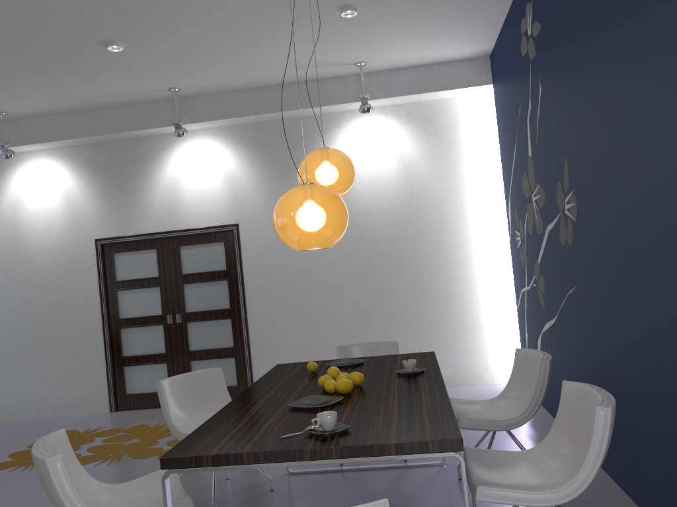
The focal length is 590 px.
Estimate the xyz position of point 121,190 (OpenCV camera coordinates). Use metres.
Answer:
(-2.57, -0.75, 6.94)

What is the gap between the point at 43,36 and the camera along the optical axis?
4.68 metres

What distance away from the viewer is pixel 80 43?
16.0ft

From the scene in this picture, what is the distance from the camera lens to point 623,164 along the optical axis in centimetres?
285

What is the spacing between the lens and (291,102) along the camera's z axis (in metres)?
6.42

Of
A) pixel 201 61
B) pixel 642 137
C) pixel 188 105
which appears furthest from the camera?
pixel 188 105

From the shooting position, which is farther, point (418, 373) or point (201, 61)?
point (201, 61)

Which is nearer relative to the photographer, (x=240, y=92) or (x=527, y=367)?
(x=527, y=367)

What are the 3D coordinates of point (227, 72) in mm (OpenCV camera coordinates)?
(-1122, -1821, 5905)

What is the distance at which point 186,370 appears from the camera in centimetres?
684

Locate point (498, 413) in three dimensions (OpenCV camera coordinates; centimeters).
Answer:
(97, 97, 354)

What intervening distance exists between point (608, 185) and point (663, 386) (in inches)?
41.7

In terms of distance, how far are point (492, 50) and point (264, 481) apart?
4.63 meters

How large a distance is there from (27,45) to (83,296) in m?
3.14

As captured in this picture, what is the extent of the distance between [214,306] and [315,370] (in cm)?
339

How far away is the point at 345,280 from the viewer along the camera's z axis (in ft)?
21.7

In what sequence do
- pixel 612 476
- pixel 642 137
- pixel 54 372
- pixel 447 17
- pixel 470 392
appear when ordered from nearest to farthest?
1. pixel 642 137
2. pixel 612 476
3. pixel 447 17
4. pixel 470 392
5. pixel 54 372

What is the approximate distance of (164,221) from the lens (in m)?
6.88

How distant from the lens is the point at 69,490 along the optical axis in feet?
7.61

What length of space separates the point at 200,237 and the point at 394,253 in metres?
2.26

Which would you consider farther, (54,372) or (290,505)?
(54,372)

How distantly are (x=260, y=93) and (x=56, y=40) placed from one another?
221 cm

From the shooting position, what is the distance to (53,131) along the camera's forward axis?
22.1ft
